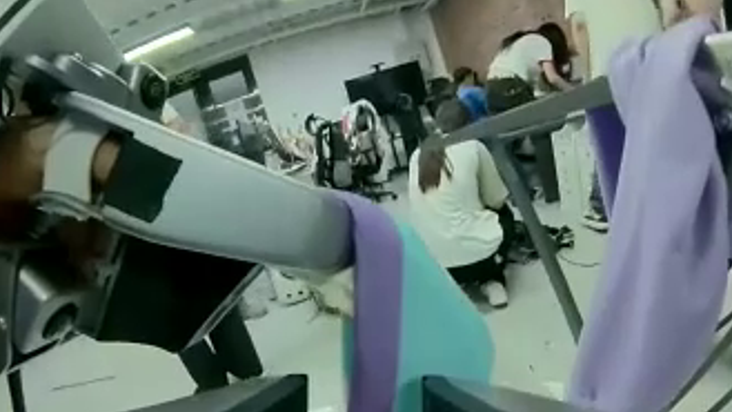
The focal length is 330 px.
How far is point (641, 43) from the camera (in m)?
0.152
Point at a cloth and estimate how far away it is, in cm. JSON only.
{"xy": [648, 335], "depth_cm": 16.2}
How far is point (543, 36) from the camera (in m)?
2.111
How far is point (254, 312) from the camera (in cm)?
200.3
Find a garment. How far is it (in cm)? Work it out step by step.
Pixel: (454, 217)
Opposite edges: (447, 147), (469, 263)
Size in pixels = √((469 − 447)² + (263 − 147)²) = 118 px
Physical size ≈ 48.7 cm
Distance = focal length × physical size / size in pixels = 330 × 48.7 / 118 = 136.2 cm
